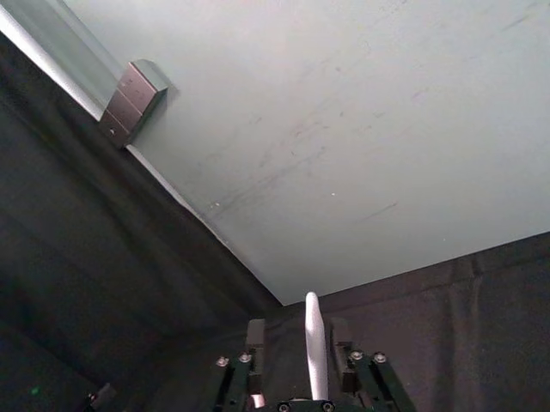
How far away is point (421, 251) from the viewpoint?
0.779m

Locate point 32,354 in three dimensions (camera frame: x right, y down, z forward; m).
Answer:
(-0.573, 0.350, 0.792)

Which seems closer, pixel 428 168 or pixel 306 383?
pixel 306 383

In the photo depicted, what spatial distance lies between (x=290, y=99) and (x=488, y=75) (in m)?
0.351

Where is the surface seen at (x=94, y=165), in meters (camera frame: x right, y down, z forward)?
(-0.500, -0.115, 0.936)

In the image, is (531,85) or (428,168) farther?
(428,168)

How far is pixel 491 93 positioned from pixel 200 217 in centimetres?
78.2

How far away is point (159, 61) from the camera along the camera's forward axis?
0.776 meters

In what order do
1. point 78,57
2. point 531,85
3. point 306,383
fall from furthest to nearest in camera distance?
point 78,57 → point 531,85 → point 306,383

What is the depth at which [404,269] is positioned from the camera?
2.716 ft

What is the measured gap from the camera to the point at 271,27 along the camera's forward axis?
63.2 centimetres

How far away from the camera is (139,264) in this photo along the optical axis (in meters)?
0.964

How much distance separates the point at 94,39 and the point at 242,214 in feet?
1.864

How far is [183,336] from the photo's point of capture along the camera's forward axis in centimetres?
84.6

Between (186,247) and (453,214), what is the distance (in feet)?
2.343

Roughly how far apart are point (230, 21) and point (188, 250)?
63.0 cm

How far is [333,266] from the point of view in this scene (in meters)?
0.922

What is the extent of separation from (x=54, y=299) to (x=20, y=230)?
193 millimetres

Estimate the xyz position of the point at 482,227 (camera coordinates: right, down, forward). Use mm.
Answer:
(425, 44, 686)

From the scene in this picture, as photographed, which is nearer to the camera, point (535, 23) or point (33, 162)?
point (535, 23)

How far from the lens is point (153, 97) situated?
2.603 feet

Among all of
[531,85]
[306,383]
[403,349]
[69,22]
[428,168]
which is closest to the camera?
[403,349]

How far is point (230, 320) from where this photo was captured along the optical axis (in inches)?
41.22
